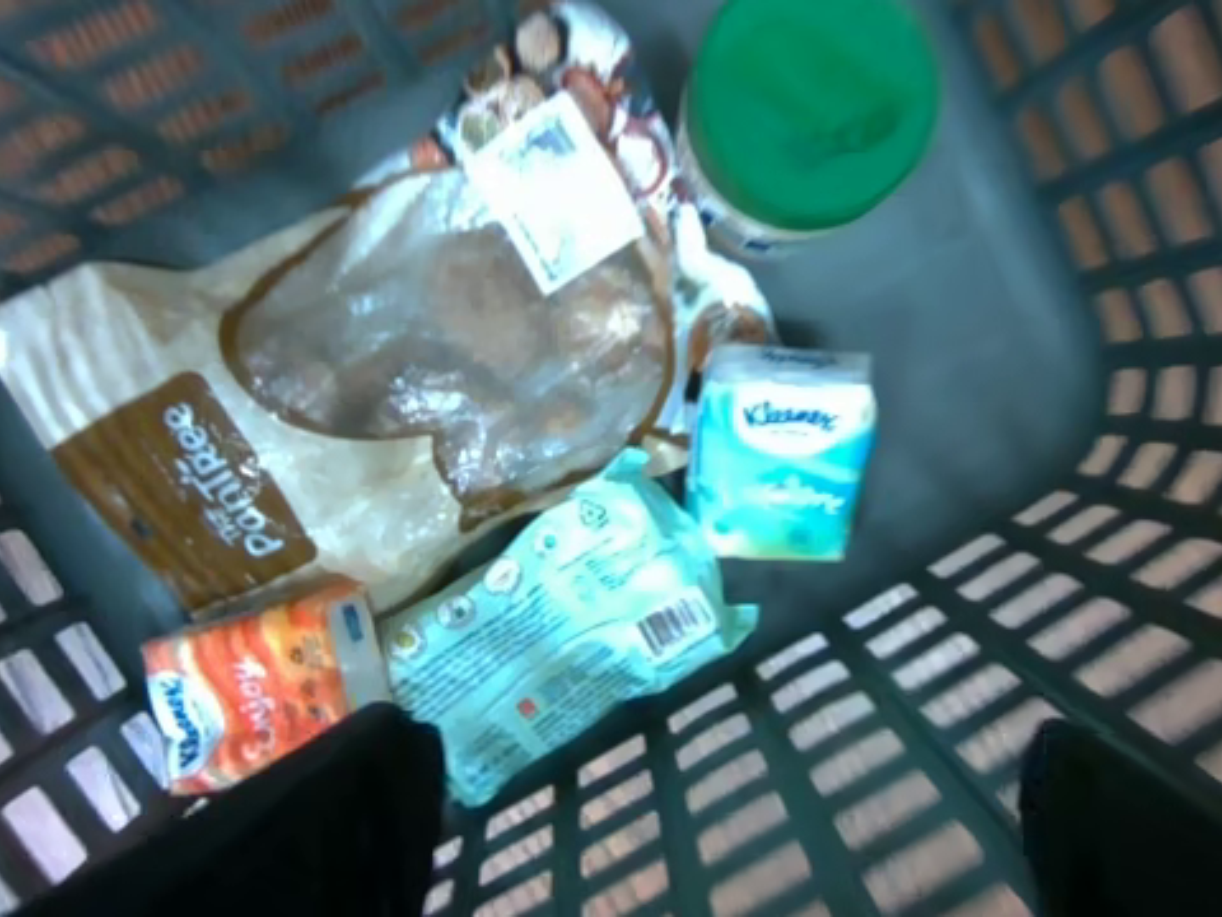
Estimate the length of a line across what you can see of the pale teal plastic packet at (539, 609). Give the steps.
True span: about 6.6 cm
Edges: (501, 554), (608, 710)
Span in pixels = sqrt((608 - 501)^2 + (710 - 554)^2) = 189 px
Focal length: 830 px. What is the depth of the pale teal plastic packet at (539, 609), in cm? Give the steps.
Distance from the camera = focal length * true span / span in pixels = 830 * 6.6 / 189 = 29.0 cm
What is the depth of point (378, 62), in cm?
24.2
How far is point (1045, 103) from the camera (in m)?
0.27
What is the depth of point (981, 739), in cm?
21.4
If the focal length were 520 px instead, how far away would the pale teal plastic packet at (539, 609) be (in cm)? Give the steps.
Distance from the camera = focal length * true span / span in pixels = 520 * 6.6 / 189 = 18.2 cm
